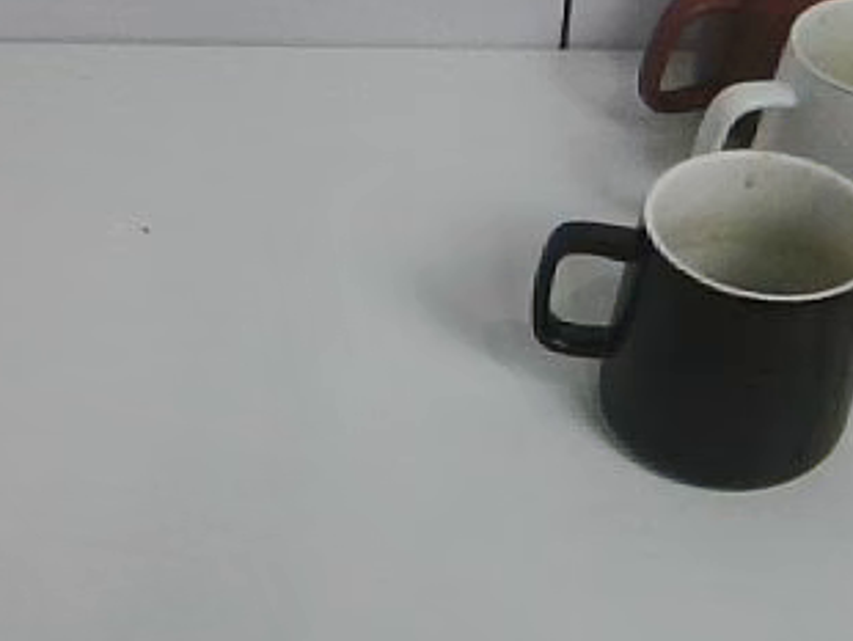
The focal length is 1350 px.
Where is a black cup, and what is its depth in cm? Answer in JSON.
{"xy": [730, 348], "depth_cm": 44.0}
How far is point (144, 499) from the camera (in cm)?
46.9
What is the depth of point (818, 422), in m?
0.47
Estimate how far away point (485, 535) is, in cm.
46.4
